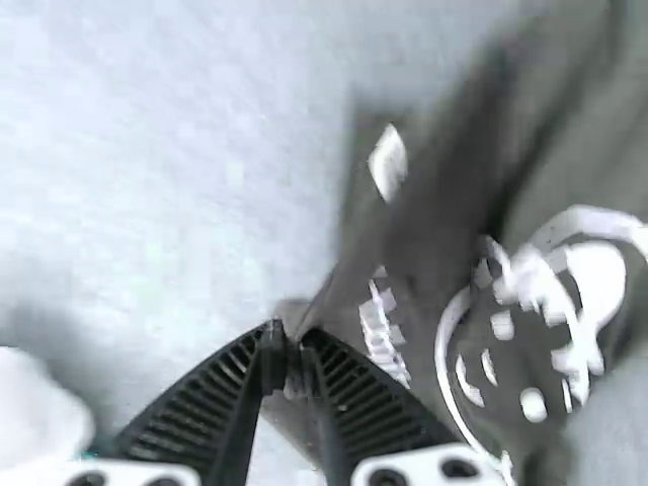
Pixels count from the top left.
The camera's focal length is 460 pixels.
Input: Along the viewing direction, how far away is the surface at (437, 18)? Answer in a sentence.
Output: Measured from the camera, the surface at (437, 18) is 231 mm away.
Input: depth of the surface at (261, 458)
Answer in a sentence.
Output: From where the picture was taken, the surface at (261, 458) is about 270 mm away.
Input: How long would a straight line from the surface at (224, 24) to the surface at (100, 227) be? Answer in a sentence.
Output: Between the surface at (224, 24) and the surface at (100, 227), the distance is 135 mm.
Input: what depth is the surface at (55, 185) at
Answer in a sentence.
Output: The surface at (55, 185) appears at a camera distance of 273 mm.
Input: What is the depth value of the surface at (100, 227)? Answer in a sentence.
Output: The camera depth at the surface at (100, 227) is 272 mm.
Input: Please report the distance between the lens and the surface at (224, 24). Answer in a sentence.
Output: The range from the camera to the surface at (224, 24) is 246 mm.
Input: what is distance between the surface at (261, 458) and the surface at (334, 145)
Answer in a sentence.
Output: The distance of the surface at (261, 458) from the surface at (334, 145) is about 185 mm.
